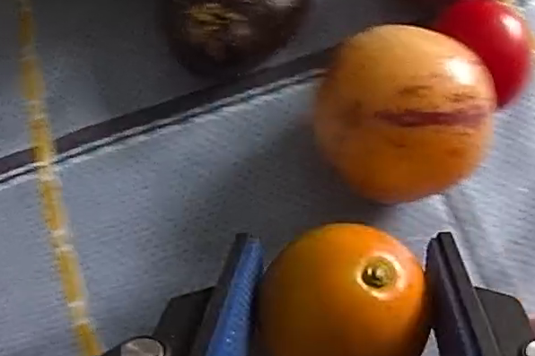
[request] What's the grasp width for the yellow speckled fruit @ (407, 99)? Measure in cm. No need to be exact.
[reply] approximately 4 centimeters
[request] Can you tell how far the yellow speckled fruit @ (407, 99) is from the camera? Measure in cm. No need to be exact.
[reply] approximately 12 centimeters
